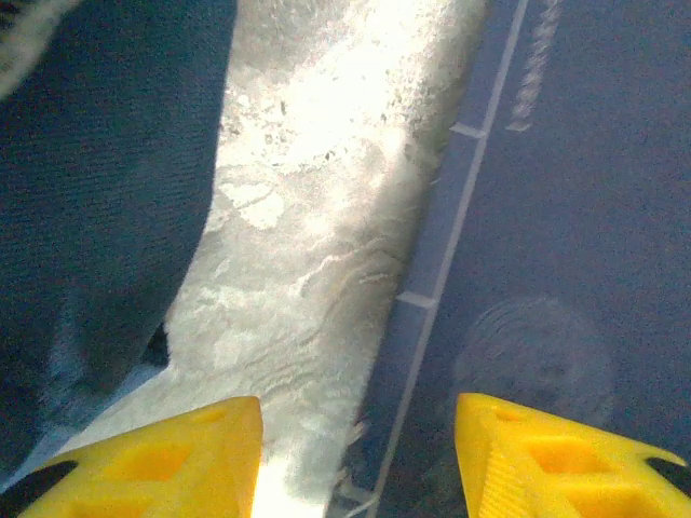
the spot at <663, 264> distance to camera = 13.0 cm
the spot at <260, 190> depth from viewpoint = 11.4 cm
camera-to-spot at <159, 95> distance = 7.6 cm
the spot at <225, 346> depth value = 11.0 cm
spatial distance the spot at <159, 95> to the spot at <668, 290> = 14.7 cm
depth separation the spot at <180, 474> to the spot at <668, 290> = 6.8 cm
d(the spot at <260, 190>, the spot at <484, 98>) = 7.4 cm
the spot at <180, 474> distance from the spot at <663, 264> = 14.3 cm
